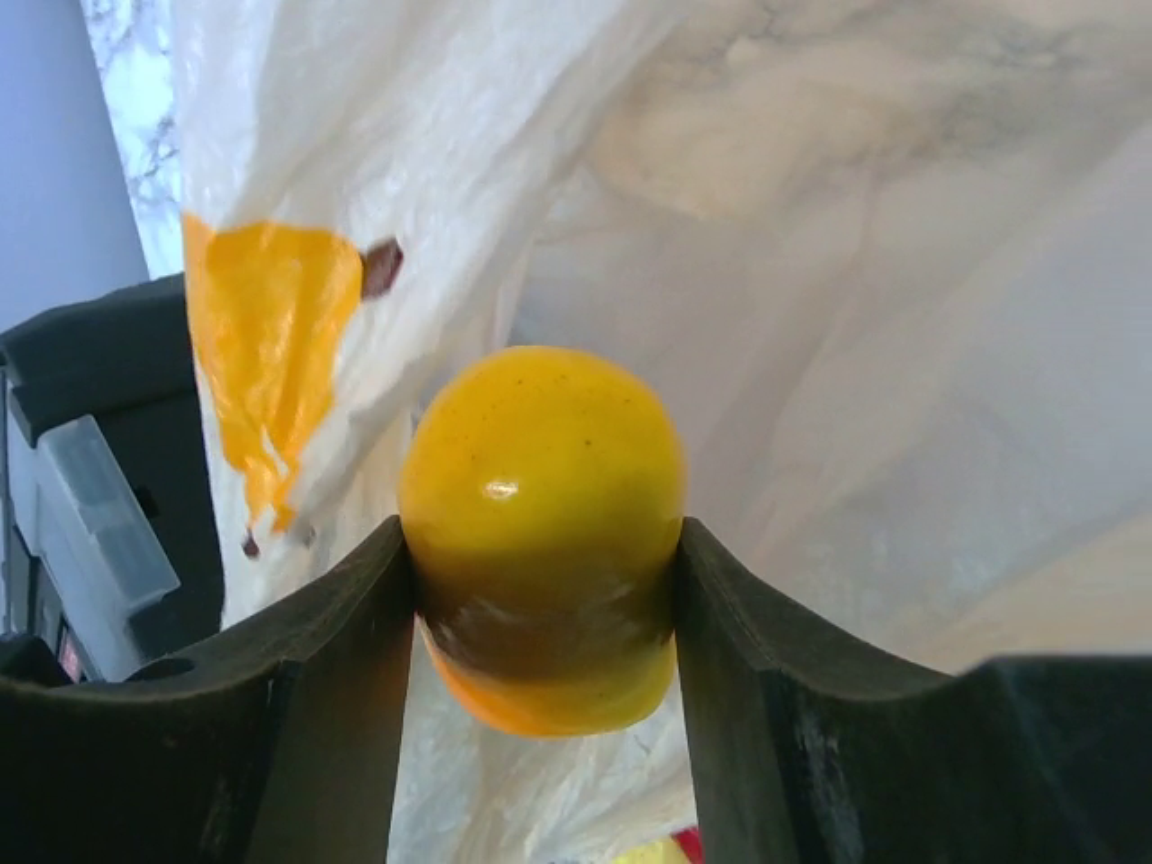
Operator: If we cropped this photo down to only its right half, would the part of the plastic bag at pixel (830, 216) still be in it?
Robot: Yes.
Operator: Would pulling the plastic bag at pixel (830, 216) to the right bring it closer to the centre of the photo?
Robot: No.
